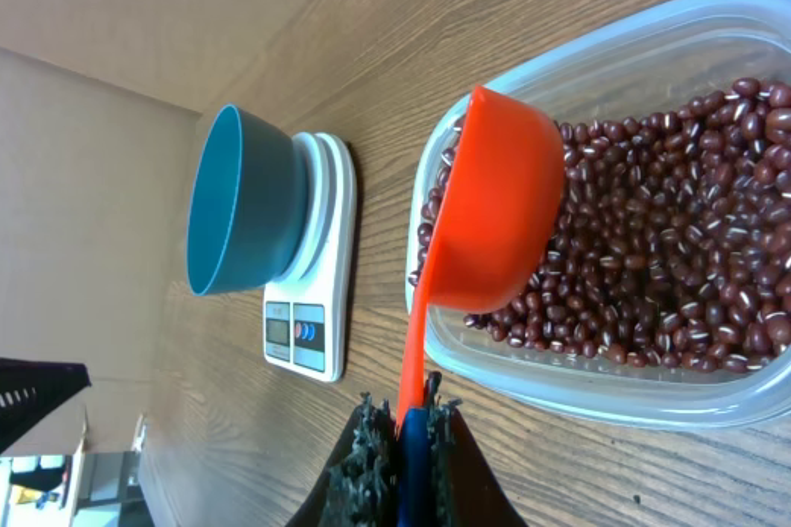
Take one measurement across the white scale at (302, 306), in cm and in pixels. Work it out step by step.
True span ≈ 20.8 cm
Opposite edges: (300, 372), (318, 134)
Span in pixels = sqrt((318 - 300)^2 + (372 - 134)^2) = 239 px
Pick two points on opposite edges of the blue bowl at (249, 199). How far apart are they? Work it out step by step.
True span ≈ 13.8 cm
Opposite edges: (236, 290), (260, 120)
Span in pixels = sqrt((260 - 236)^2 + (290 - 120)^2) = 172 px
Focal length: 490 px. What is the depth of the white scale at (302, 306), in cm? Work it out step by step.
Distance from the camera = focal length * true span / span in pixels = 490 * 20.8 / 239 = 42.6 cm
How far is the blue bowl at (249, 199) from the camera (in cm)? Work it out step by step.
Distance from the camera = focal length * true span / span in pixels = 490 * 13.8 / 172 = 39.3 cm
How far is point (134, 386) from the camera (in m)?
1.069
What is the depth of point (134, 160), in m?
1.056
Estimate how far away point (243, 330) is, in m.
0.621
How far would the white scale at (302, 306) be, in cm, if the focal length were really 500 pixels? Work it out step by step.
Distance from the camera = focal length * true span / span in pixels = 500 * 20.8 / 239 = 43.5 cm
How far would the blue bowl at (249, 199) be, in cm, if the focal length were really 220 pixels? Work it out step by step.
Distance from the camera = focal length * true span / span in pixels = 220 * 13.8 / 172 = 17.7 cm
